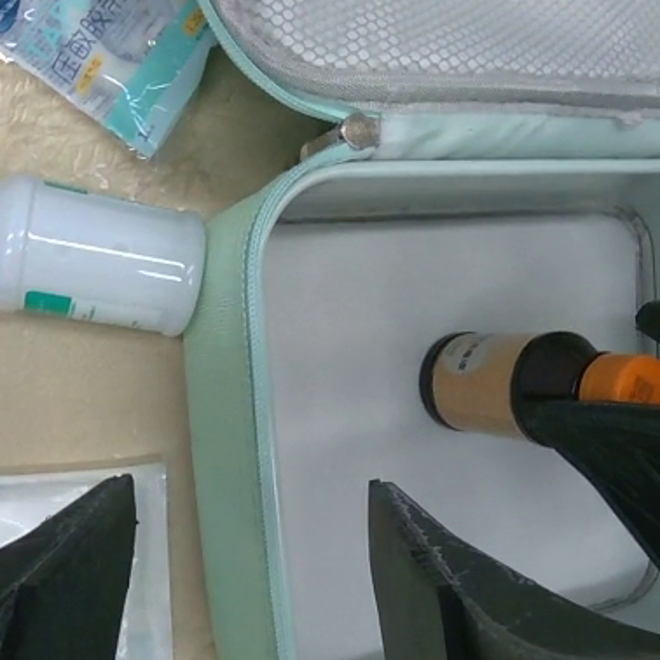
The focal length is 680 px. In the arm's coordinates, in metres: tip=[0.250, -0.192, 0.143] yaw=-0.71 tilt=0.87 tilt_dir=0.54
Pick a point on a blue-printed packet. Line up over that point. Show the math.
Blue-printed packet: pixel (95, 44)
Spot straight below the gripper: (146, 433)
Error right in the picture ≈ -0.021 m
Error up in the picture ≈ 0.141 m
Picture right, in the arm's axes = (cos(yaw), sin(yaw)) = (cos(-0.71), sin(-0.71)) = (0.758, -0.652)
Picture up, in the arm's axes = (-sin(yaw), cos(yaw)) = (0.652, 0.758)
Move = error right × picture right + error up × picture up = -0.021 × (0.758, -0.652) + 0.141 × (0.652, 0.758) = (0.076, 0.121) m
New position = tip + move = (0.250, -0.192) + (0.076, 0.121) = (0.326, -0.071) m
Distance to move = √(0.076² + 0.121²) = 0.143 m
Lined up already (within 0.02 m)? 0.143 ≥ 0.02, so no
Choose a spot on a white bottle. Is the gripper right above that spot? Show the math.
White bottle: pixel (49, 254)
Spot straight below the gripper: (146, 433)
Error right in the picture ≈ -0.037 m
Error up in the picture ≈ 0.062 m
Picture right, in the arm's axes = (cos(yaw), sin(yaw)) = (cos(-0.71), sin(-0.71)) = (0.758, -0.652)
Picture up, in the arm's axes = (-sin(yaw), cos(yaw)) = (0.652, 0.758)
Move = error right × picture right + error up × picture up = -0.037 × (0.758, -0.652) + 0.062 × (0.652, 0.758) = (0.012, 0.071) m
New position = tip + move = (0.250, -0.192) + (0.012, 0.071) = (0.262, -0.121) m
Distance to move = √(0.012² + 0.071²) = 0.072 m
Lined up (within 0.02 m)? 0.072 ≥ 0.02, so no
